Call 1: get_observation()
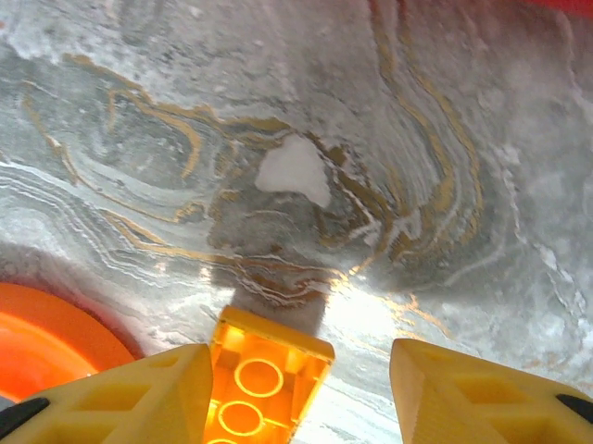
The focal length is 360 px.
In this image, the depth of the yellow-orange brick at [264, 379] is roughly 10.4 cm.
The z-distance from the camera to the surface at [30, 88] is 9.9 cm.
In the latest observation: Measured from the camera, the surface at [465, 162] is 9.7 cm away.
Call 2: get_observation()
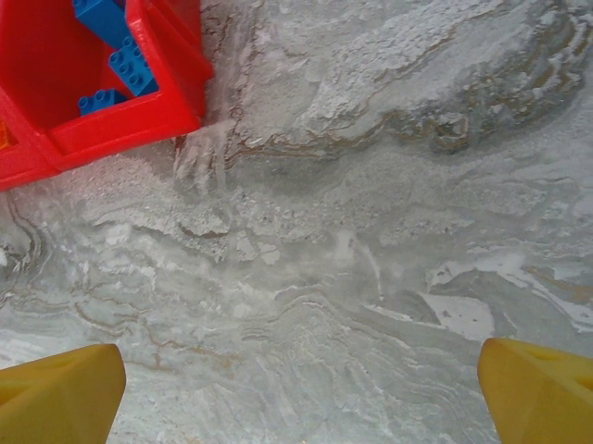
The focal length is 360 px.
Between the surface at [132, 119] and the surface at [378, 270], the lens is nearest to the surface at [378, 270].
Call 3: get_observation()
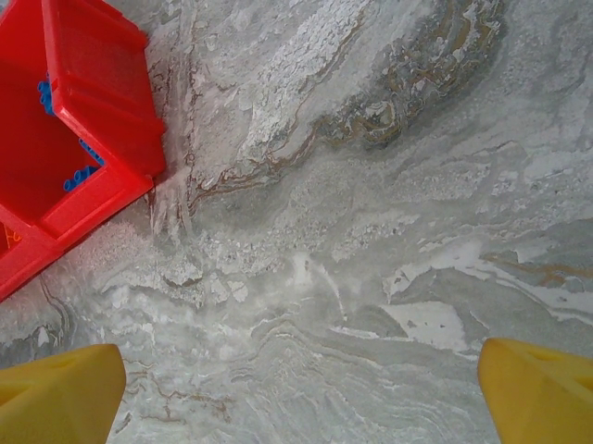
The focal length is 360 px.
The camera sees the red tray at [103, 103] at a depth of 22.7 cm.
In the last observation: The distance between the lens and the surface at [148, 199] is 27.8 cm.
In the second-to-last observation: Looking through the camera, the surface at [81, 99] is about 27.3 cm away.
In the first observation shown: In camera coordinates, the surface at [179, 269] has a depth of 11.4 cm.
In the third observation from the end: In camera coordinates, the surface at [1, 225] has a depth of 11.4 cm.
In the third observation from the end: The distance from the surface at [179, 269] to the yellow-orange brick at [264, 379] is 4.2 cm.
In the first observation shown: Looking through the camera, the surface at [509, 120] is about 9.3 cm away.
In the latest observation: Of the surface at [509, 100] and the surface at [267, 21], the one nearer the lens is the surface at [509, 100].
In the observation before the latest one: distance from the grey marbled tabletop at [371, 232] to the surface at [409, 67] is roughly 10.2 cm
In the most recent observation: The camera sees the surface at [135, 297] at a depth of 27.3 cm.
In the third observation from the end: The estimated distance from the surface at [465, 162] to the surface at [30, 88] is 12.1 cm.
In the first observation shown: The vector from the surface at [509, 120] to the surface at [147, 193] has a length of 10.2 cm.
